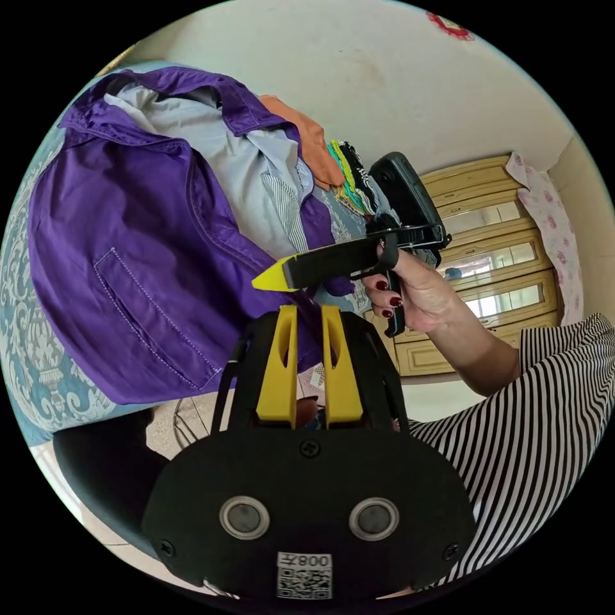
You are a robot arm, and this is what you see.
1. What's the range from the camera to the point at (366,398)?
About 6.7 centimetres
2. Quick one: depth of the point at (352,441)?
About 4.8 centimetres
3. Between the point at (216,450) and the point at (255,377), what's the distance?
About 3.6 centimetres
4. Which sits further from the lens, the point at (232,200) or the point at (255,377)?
The point at (232,200)
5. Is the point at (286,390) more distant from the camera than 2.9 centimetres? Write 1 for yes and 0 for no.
1
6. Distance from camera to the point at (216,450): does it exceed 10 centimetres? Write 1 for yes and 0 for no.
0
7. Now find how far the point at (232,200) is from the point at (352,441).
About 37.6 centimetres
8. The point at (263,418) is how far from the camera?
About 6.2 centimetres
